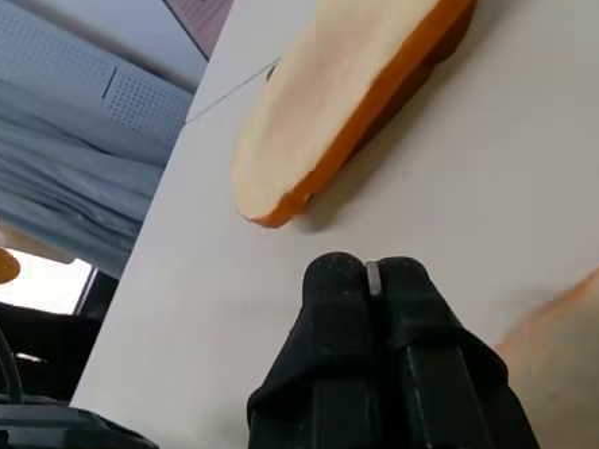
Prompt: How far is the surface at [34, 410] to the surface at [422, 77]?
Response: 192 millimeters

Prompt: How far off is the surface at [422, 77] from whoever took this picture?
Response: 212 millimeters

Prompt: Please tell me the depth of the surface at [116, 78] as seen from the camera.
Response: 1402 millimeters

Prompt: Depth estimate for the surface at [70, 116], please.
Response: 1307 millimeters

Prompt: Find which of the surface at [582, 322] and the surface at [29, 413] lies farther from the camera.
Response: The surface at [29, 413]

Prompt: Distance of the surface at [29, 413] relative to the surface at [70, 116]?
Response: 1253 millimeters

